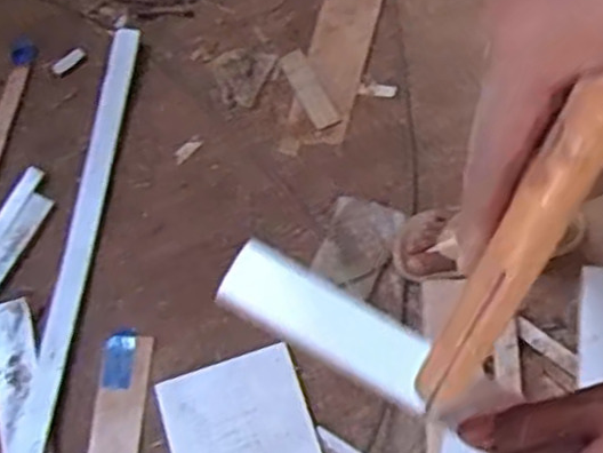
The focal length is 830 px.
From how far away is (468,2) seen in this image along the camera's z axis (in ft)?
4.80

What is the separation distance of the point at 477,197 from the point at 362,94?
1128 mm

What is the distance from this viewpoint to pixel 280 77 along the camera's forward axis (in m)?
1.42

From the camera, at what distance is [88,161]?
1361 mm

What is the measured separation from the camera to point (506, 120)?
0.907 feet

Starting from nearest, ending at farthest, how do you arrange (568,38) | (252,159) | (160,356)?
1. (568,38)
2. (160,356)
3. (252,159)

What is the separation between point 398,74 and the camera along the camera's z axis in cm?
140.9

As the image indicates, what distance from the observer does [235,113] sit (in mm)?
1400

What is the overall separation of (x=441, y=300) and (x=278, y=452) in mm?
327

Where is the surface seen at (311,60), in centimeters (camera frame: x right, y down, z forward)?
(1.7, -28.9, 144.2)

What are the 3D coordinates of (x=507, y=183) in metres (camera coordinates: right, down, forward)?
(0.070, -0.015, 0.284)

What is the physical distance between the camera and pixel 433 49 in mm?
1427

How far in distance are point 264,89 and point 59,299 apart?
0.49 metres

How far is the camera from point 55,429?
119.7cm

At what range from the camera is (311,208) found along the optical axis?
4.327 ft

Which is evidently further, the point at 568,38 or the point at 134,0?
the point at 134,0

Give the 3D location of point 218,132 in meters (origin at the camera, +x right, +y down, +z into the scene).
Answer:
(-0.139, -0.158, 1.388)

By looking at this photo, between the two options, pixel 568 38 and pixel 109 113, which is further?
pixel 109 113

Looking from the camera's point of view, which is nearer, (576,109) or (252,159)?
(576,109)

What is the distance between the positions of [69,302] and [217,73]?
18.32 inches

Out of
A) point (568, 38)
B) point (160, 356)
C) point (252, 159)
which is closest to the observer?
point (568, 38)

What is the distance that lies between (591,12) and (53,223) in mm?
1170

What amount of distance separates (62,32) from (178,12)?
20.6 cm
